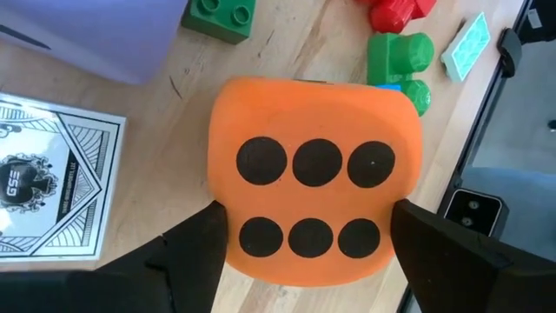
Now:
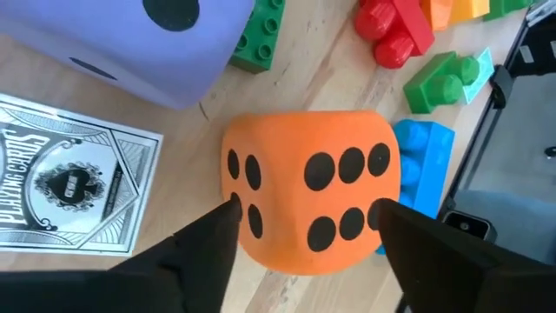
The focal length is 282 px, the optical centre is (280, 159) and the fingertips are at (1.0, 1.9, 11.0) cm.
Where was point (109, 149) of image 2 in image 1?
[57, 136]
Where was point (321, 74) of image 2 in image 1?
[312, 43]
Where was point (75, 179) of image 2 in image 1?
[17, 174]
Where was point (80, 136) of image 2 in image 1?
[18, 123]
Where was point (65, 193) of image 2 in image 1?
[7, 191]
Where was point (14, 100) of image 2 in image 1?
out of view
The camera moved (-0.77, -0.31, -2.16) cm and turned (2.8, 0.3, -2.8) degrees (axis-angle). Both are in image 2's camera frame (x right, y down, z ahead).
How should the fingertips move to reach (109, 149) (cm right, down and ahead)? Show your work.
Match in image 1: (57, 136)
Lens distortion: small
Without the rotation = (57, 136) rotated by (-2.8, -0.3, 2.8) degrees = (56, 139)
Shift in x = 56 - 109 = -53 px
Pixels from centre = 56 - 280 = -224 px
Depth = (focal length * move right - pixels from centre * move ahead) / shift = (282 * (-0.77) - (-224) * (-2.16)) / (-53) = (-217.14 - 483.84) / (-53) = -700.98 / (-53) = 13.2 cm
Right of the camera = (x - centre x) * depth / focal length = (109 - 280) * 13.2 / 282 = -8.0 cm
Down from the camera = (y - centre y) * depth / focal length = (149 - 159) * 13.2 / 282 = -0.5 cm
From the fingertips = (right, down, depth) - fingertips = (-8.0, -0.5, 13.2) - (1.0, 1.9, 11.0) = (-9.0, -2.4, 2.2) cm
Between the fingers? no
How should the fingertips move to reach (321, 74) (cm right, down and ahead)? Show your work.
Match in image 1: (312, 43)
Lens distortion: small
Without the rotation = (312, 43) rotated by (-2.8, -0.3, 2.8) degrees = (315, 60)
Shift in y = 60 - 74 = -14 px
Pixels from centre = 60 - 159 = -99 px
Depth = (focal length * move down - pixels from centre * move ahead) / shift = (282 * (-0.31) - (-99) * (-2.16)) / (-14) = (-87.42 - 213.84) / (-14) = -301.26 / (-14) = 21.5 cm
Right of the camera = (x - centre x) * depth / focal length = (321 - 280) * 21.5 / 282 = 3.1 cm
Down from the camera = (y - centre y) * depth / focal length = (74 - 159) * 21.5 / 282 = -6.5 cm
From the fingertips = (right, down, depth) - fingertips = (3.1, -6.5, 21.5) - (1.0, 1.9, 11.0) = (2.1, -8.4, 10.5) cm
Between the fingers? no
